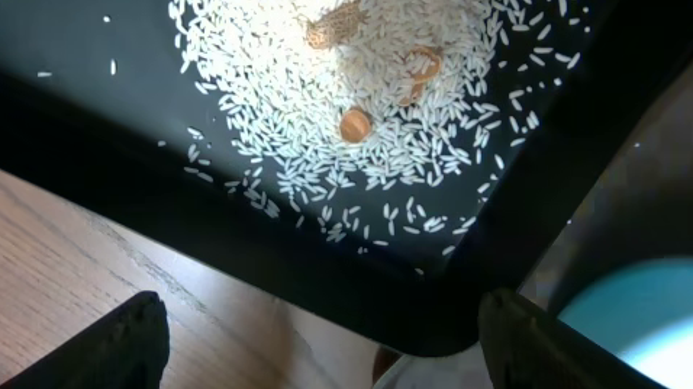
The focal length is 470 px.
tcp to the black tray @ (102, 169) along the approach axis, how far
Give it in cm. ~9.9 centimetres.
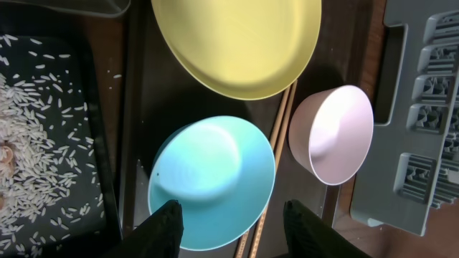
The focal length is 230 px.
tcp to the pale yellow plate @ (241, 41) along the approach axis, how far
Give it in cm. ~18.2 centimetres.
